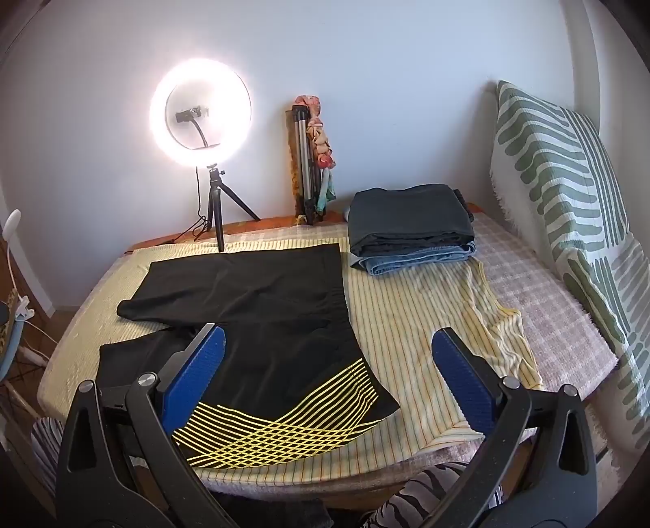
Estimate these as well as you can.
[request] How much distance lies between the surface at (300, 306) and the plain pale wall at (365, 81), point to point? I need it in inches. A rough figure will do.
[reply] 21 in.
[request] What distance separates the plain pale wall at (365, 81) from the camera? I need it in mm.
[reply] 485 mm.
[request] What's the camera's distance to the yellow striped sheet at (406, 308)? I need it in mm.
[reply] 372 mm.
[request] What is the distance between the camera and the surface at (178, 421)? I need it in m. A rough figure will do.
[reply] 0.06 m.
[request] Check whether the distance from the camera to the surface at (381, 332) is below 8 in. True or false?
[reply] False.
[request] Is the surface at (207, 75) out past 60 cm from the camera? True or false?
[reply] False.
